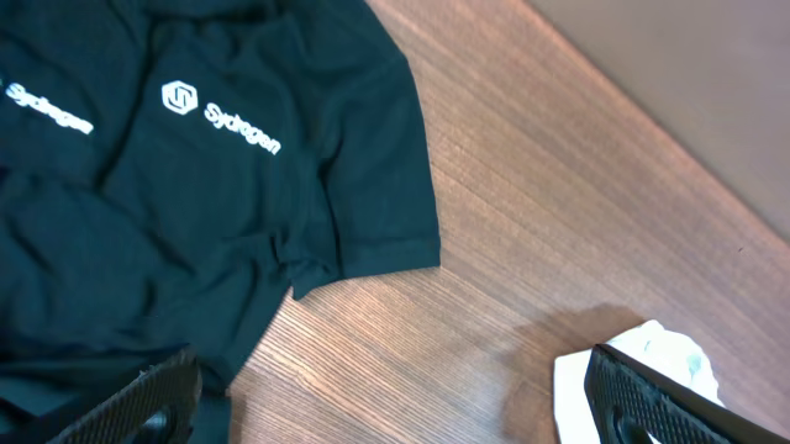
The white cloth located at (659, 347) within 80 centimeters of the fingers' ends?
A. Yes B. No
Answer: A. Yes
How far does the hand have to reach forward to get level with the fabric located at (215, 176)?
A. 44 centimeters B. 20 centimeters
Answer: B. 20 centimeters
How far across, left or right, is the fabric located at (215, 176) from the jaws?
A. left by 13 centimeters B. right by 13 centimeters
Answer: A. left by 13 centimeters
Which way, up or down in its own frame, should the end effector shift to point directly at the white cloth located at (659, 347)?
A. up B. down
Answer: B. down
